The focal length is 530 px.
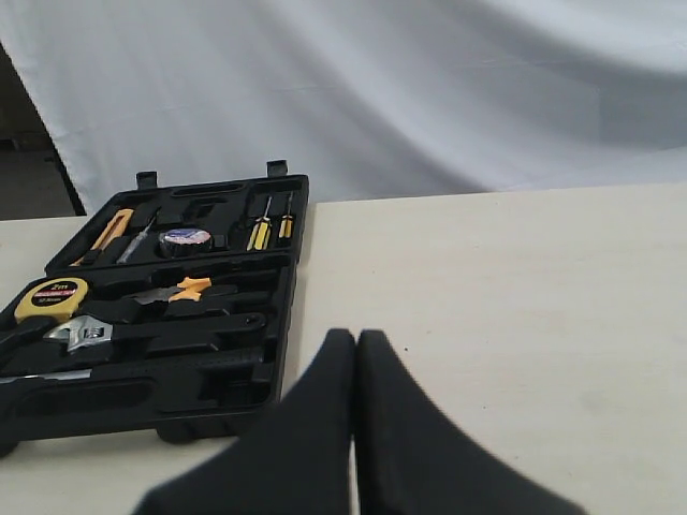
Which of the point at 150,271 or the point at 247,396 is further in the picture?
the point at 150,271

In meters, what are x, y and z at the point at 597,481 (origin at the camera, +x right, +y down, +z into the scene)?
(0.151, 0.145, 0.317)

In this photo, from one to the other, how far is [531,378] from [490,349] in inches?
1.63

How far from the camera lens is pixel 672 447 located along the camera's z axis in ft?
1.088

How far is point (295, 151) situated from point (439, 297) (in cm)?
53.9

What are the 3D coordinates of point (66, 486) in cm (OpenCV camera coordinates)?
(-17.9, 16.1, 34.4)

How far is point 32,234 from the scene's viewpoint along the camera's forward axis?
723mm

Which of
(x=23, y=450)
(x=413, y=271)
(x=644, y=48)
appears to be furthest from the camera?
(x=644, y=48)

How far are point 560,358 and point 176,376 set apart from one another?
0.294m

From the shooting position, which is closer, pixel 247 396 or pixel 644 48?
pixel 247 396

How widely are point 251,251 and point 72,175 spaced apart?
2.169 feet

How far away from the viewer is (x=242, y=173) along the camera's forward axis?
3.279 feet

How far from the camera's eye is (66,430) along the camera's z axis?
0.370 m

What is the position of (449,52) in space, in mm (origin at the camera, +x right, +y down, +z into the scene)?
(167, -293, 839)

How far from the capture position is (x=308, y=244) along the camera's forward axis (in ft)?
2.035

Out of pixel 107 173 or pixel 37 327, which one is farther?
pixel 107 173

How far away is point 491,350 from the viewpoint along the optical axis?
427 mm

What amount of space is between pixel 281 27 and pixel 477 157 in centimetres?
39.1

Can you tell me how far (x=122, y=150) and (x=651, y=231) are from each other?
0.880 m

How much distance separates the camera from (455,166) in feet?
3.039

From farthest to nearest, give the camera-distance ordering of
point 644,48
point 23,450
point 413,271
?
point 644,48
point 413,271
point 23,450

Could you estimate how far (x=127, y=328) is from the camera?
462 millimetres

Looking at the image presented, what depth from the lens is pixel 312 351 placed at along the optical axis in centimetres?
44.7
